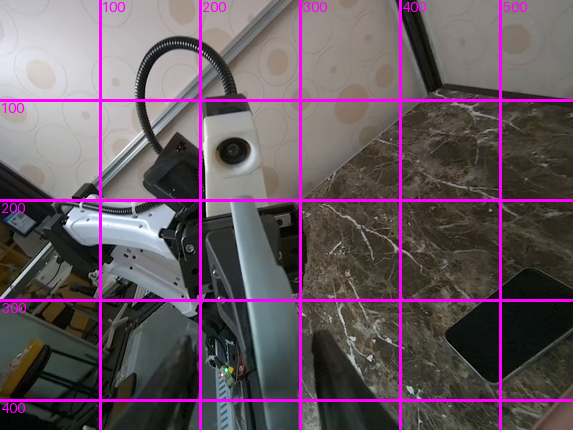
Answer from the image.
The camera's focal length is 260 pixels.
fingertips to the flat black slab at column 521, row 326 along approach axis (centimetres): 15
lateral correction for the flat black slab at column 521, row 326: right
